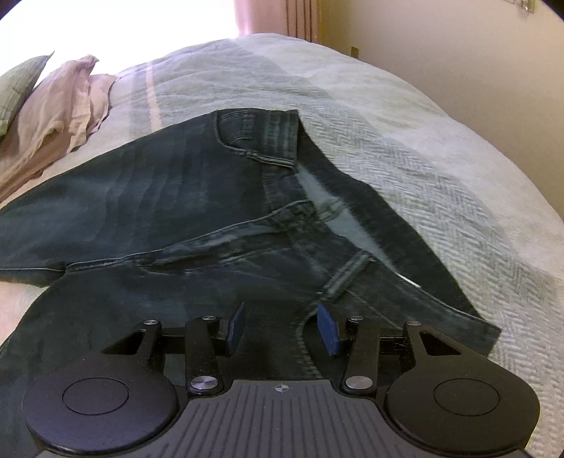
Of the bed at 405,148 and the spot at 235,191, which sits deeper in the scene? The bed at 405,148
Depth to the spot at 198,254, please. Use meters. 0.215 meters
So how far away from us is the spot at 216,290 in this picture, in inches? 7.6 inches
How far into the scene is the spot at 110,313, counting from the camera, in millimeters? 177 millimeters
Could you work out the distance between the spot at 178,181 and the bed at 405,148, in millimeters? 292 millimeters
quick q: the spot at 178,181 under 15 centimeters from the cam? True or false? False
